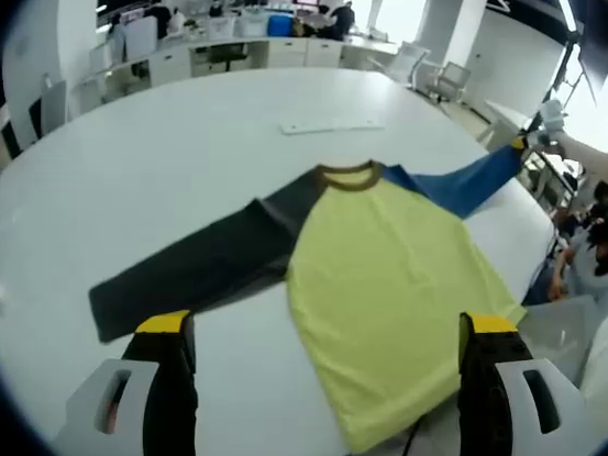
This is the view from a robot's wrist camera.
depth to the flat white sheet near 332,125	559 millimetres.
depth to the surface at 262,128	520 millimetres.
depth to the surface at 465,118	3158 millimetres.
depth to the surface at 151,280	266 millimetres.
depth to the surface at 295,391	211 millimetres.
depth to the surface at 518,141	369 millimetres.
estimated depth of the surface at 344,368	228 millimetres.
